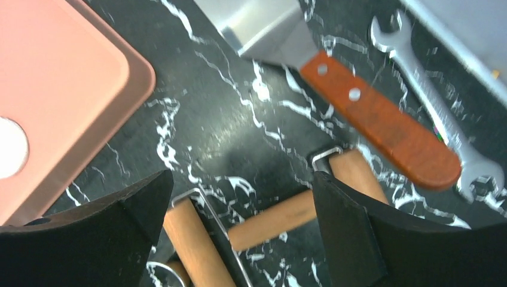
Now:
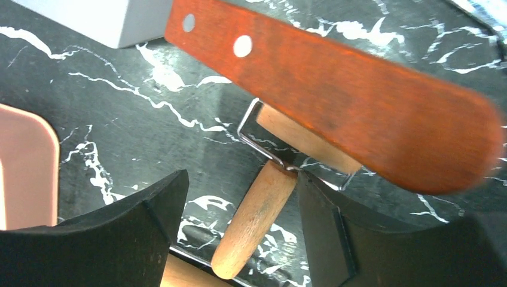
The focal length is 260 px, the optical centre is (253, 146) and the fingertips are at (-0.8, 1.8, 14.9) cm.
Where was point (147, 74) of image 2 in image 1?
[249, 81]
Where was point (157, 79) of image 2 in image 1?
[254, 87]
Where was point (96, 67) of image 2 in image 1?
[217, 58]
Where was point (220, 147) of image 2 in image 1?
[270, 149]
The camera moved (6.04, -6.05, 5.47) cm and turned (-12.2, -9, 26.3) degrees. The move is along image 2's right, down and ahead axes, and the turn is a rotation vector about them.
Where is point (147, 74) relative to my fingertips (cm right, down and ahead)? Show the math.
Same point in image 1: (249, 81)
Lens distortion: small
With the camera's turn undone = (249, 81) rotated by (12.2, 9, -26.3) degrees = (246, 20)
Disparity in x = 246 − 147 = 99 px
Pixels from centre = 246 − 253 = -7 px
Depth = (focal length × move right − pixels from centre × move ahead) / disparity = (260 × 6.04 − (-7) × 5.47) / 99 = (1570.4 − (-38.29)) / 99 = 1608.69 / 99 = 16.2 cm
Right of the camera = (x − centre x) × depth / focal length = (147 − 253) × 16.2 / 260 = -6.6 cm
Down from the camera = (y − centre y) × depth / focal length = (74 − 146) × 16.2 / 260 = -4.5 cm
From the fingertips = (right, down, depth) − fingertips = (-6.6, -4.5, 16.2) − (-0.8, 1.8, 14.9) = (-5.8, -6.3, 1.3) cm
If I closed now, would that point be between the fingertips? no
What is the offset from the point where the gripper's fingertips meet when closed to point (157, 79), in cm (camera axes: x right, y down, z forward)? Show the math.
Same point in image 1: (254, 87)
Lens distortion: small
With the camera's turn undone = (254, 87) rotated by (12.2, 9, -26.3) degrees = (254, 23)
Disparity in x = 254 − 157 = 97 px
Pixels from centre = 254 − 253 = 1 px
Depth = (focal length × move right − pixels from centre × move ahead) / disparity = (260 × 6.04 − 1 × 5.47) / 97 = (1570.4 − 5.47) / 97 = 1564.93 / 97 = 16.1 cm
Right of the camera = (x − centre x) × depth / focal length = (157 − 253) × 16.1 / 260 = -5.9 cm
Down from the camera = (y − centre y) × depth / focal length = (79 − 146) × 16.1 / 260 = -4.1 cm
From the fingertips = (right, down, depth) − fingertips = (-5.9, -4.1, 16.1) − (-0.8, 1.8, 14.9) = (-5.1, -5.9, 1.2) cm
If I closed now, would that point be between the fingertips? no
